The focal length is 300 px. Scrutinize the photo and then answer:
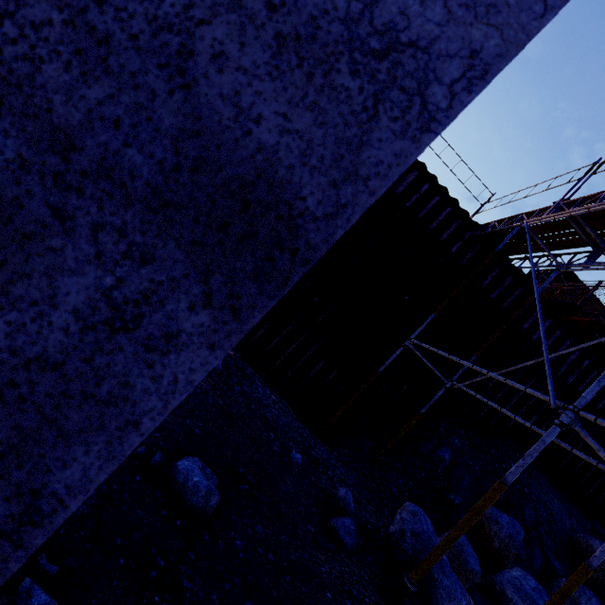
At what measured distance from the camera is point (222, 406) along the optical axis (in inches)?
328

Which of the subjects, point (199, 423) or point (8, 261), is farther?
point (199, 423)

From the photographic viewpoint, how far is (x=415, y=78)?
1.39 feet

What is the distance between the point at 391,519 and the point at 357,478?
947 millimetres

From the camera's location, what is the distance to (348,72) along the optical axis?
42 cm

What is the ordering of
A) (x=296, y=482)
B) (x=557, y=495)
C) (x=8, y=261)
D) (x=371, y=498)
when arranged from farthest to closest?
(x=557, y=495)
(x=296, y=482)
(x=371, y=498)
(x=8, y=261)

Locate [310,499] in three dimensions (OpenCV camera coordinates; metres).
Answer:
(0.22, 5.50, 8.45)

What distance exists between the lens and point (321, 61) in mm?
412

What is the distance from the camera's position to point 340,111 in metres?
0.42

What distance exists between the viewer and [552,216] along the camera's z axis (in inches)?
255

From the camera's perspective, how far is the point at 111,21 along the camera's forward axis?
15.2 inches

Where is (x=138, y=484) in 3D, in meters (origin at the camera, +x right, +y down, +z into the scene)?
(-1.30, 1.44, 2.39)

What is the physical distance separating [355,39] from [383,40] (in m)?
0.04

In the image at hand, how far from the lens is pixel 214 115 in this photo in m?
0.41

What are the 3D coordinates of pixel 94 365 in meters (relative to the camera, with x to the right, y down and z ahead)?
(-0.29, 0.09, 0.41)

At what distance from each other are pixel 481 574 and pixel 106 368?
7.51 m

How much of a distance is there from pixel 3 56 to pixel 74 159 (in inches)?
5.7

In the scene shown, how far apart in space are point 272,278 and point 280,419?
9342 millimetres

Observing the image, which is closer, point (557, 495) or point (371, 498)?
point (371, 498)

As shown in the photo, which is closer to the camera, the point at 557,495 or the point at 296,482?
the point at 296,482

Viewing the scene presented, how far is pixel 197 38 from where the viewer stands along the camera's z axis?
1.30 ft

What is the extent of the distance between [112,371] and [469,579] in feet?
24.3

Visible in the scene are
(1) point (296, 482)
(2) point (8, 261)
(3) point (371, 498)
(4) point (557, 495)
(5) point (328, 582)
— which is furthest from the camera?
(4) point (557, 495)
